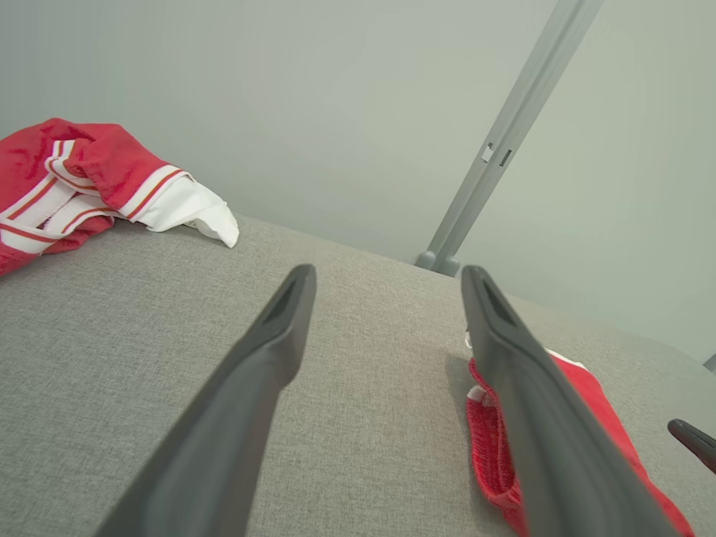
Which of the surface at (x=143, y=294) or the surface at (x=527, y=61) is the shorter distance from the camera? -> The surface at (x=143, y=294).
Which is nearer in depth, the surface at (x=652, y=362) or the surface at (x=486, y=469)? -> The surface at (x=486, y=469).
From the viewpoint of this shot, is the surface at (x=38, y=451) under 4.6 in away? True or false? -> False.
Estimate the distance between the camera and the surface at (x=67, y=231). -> 10.2 in.
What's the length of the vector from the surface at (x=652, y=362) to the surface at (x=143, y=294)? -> 25.3 in.
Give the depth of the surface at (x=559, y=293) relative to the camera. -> 32.9 in.
